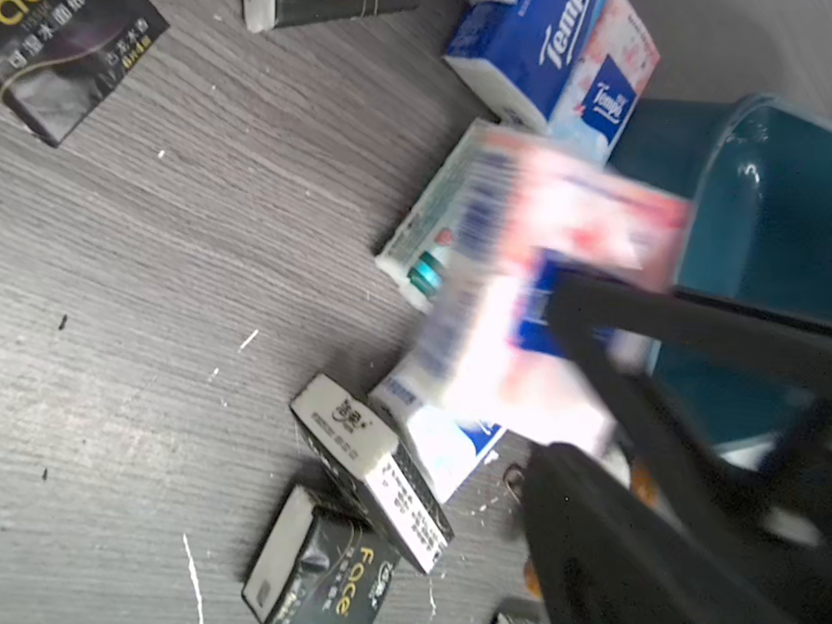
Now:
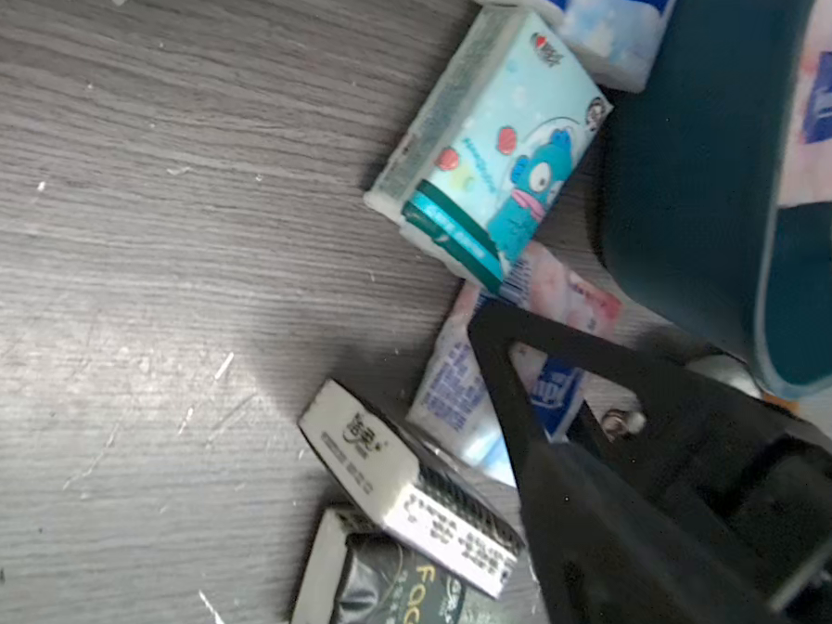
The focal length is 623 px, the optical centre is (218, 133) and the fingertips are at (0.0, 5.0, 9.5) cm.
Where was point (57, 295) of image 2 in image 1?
[148, 244]
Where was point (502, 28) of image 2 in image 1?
[502, 124]
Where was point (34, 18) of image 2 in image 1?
[190, 25]
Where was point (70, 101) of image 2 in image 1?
[198, 94]
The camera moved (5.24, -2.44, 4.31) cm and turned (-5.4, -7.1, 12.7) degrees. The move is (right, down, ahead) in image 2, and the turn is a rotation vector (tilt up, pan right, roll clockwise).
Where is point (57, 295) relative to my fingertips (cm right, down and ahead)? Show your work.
In image 1: (148, 244)
Lens distortion: small
Without the rotation = (148, 244) rotated by (5.4, 7.1, -12.7) degrees = (245, 188)
Shift in x = 245 - 57 = 188 px
Pixels from centre = 245 - 218 = 27 px
Depth = (focal length · move right - pixels from centre · move ahead) / shift = (623 · 5.24 - 27 · 4.31) / 188 = (3264.52 - 116.37) / 188 = 3148.15 / 188 = 16.7 cm
Right of the camera ≈ -4.3 cm
Down from the camera ≈ 4.1 cm
Offset = (right, down, depth) - fingertips = (-4.3, 4.1, 16.7) - (0.0, 5.0, 9.5) = (-4.3, -0.9, 7.2) cm
Between the fingers? no
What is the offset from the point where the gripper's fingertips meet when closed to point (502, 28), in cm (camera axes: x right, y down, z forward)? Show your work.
In image 1: (502, 124)
Lens distortion: small
Without the rotation = (502, 124) rotated by (5.4, 7.1, -12.7) degrees = (588, -14)
Shift in x = 588 - 502 = 86 px
Pixels from centre = 588 - 218 = 370 px
Depth = (focal length · move right - pixels from centre · move ahead) / shift = (623 · 5.24 - 370 · 4.31) / 86 = (3264.52 - 1594.7) / 86 = 1669.82 / 86 = 19.4 cm
Right of the camera ≈ 8.8 cm
Down from the camera ≈ -3.1 cm
Offset = (right, down, depth) - fingertips = (8.8, -3.1, 19.4) - (0.0, 5.0, 9.5) = (8.8, -8.1, 9.9) cm
Between the fingers? no
